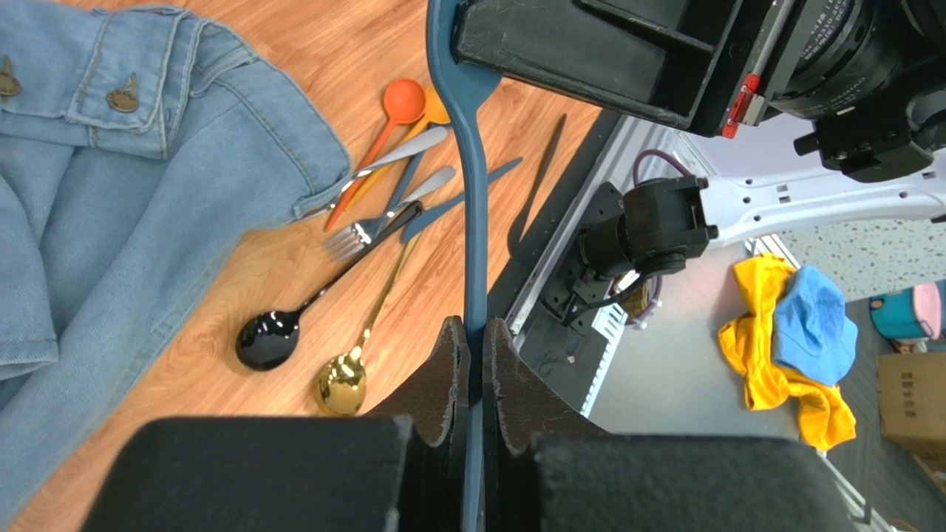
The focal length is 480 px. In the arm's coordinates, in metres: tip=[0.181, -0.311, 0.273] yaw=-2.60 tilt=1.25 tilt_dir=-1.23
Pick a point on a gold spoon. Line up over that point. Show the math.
Gold spoon: at (343, 374)
Going straight down, the gripper lands at: (300, 387)
Offset right in the image ≈ 0.025 m
Offset up in the image ≈ 0.011 m
Image right, in the arm's axes = (cos(yaw), sin(yaw)) = (cos(-2.60), sin(-2.60)) = (-0.857, -0.516)
Image up, in the arm's axes = (-sin(yaw), cos(yaw)) = (0.516, -0.857)
Move = offset right * image right + offset up * image up = 0.025 * (-0.857, -0.516) + 0.011 * (0.516, -0.857) = (-0.016, -0.022) m
Target = tip + move = (0.181, -0.311) + (-0.016, -0.022) = (0.165, -0.333) m
Distance to move = sqrt((-0.016)^2 + (-0.022)^2) = 0.027 m
Lined up before moving (within 0.02 m)? 0.027 >= 0.02, so no
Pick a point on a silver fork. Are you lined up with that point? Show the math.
Silver fork: at (349, 241)
Going straight down, the gripper lands at: (300, 387)
Offset right in the image ≈ 0.024 m
Offset up in the image ≈ 0.123 m
Image right, in the arm's axes = (cos(yaw), sin(yaw)) = (cos(-2.60), sin(-2.60)) = (-0.857, -0.516)
Image up, in the arm's axes = (-sin(yaw), cos(yaw)) = (0.516, -0.857)
Move = offset right * image right + offset up * image up = 0.024 * (-0.857, -0.516) + 0.123 * (0.516, -0.857) = (0.043, -0.118) m
Target = tip + move = (0.181, -0.311) + (0.043, -0.118) = (0.224, -0.429) m
Distance to move = sqrt(0.043^2 + (-0.118)^2) = 0.126 m
Lined up (within 0.02 m)? 0.126 >= 0.02, so no
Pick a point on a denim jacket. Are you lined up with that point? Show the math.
Denim jacket: at (172, 150)
Going straight down, the gripper lands at: (300, 387)
Offset right in the image ≈ -0.115 m
Offset up in the image ≈ 0.159 m
Image right, in the arm's axes = (cos(yaw), sin(yaw)) = (cos(-2.60), sin(-2.60)) = (-0.857, -0.516)
Image up, in the arm's axes = (-sin(yaw), cos(yaw)) = (0.516, -0.857)
Move = offset right * image right + offset up * image up = -0.115 * (-0.857, -0.516) + 0.159 * (0.516, -0.857) = (0.181, -0.077) m
Target = tip + move = (0.181, -0.311) + (0.181, -0.077) = (0.362, -0.388) m
Distance to move = sqrt(0.181^2 + (-0.077)^2) = 0.197 m
Lined up (within 0.02 m)? 0.197 >= 0.02, so no
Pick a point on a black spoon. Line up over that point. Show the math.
Black spoon: at (267, 338)
Going straight down, the gripper lands at: (300, 387)
Offset right in the image ≈ -0.032 m
Offset up in the image ≈ 0.031 m
Image right, in the arm's axes = (cos(yaw), sin(yaw)) = (cos(-2.60), sin(-2.60)) = (-0.857, -0.516)
Image up, in the arm's axes = (-sin(yaw), cos(yaw)) = (0.516, -0.857)
Move = offset right * image right + offset up * image up = -0.032 * (-0.857, -0.516) + 0.031 * (0.516, -0.857) = (0.043, -0.010) m
Target = tip + move = (0.181, -0.311) + (0.043, -0.010) = (0.224, -0.321) m
Distance to move = sqrt(0.043^2 + (-0.010)^2) = 0.044 m
Lined up before moving (within 0.02 m)? 0.044 >= 0.02, so no
